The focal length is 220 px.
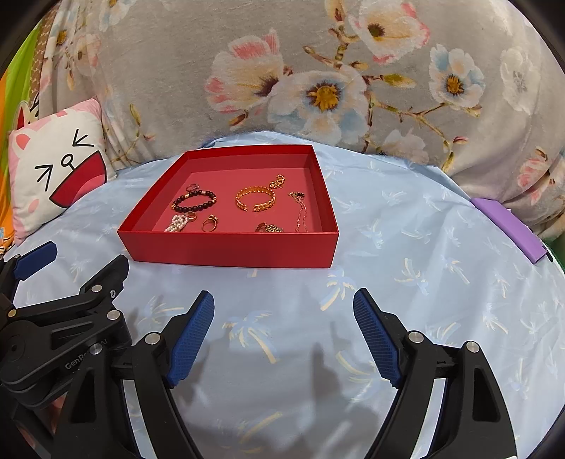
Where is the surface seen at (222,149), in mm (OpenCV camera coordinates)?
(-112, -161, 371)

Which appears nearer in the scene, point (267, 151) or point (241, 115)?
point (267, 151)

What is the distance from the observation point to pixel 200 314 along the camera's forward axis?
0.090m

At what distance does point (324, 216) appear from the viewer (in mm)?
257

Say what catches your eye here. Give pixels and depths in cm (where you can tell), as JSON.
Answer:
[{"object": "thin chain necklace", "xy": [300, 212]}, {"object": "shallow red tray", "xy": [230, 252], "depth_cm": 21.0}, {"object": "dark bead bracelet", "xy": [194, 202]}, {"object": "gold chain cuff", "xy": [256, 200]}, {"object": "cat-face cushion", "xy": [53, 170]}, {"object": "gold ring", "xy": [210, 223]}]

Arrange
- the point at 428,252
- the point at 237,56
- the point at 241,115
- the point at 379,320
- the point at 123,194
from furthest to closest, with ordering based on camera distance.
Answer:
the point at 241,115 → the point at 123,194 → the point at 237,56 → the point at 428,252 → the point at 379,320

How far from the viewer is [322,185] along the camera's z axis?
26.8 cm

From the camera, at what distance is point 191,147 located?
19.34 inches

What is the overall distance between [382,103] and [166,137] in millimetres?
523

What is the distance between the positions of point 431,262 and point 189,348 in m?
0.265

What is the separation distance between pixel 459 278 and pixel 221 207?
0.338 m

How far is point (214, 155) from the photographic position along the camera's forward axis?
377mm

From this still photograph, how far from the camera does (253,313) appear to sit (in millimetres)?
179

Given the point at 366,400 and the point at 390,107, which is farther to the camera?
the point at 390,107

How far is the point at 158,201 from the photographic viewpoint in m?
0.284

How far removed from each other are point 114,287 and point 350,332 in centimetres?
17.4

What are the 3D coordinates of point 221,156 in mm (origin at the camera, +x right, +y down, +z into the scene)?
(-116, -152, 378)

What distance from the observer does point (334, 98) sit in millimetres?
378
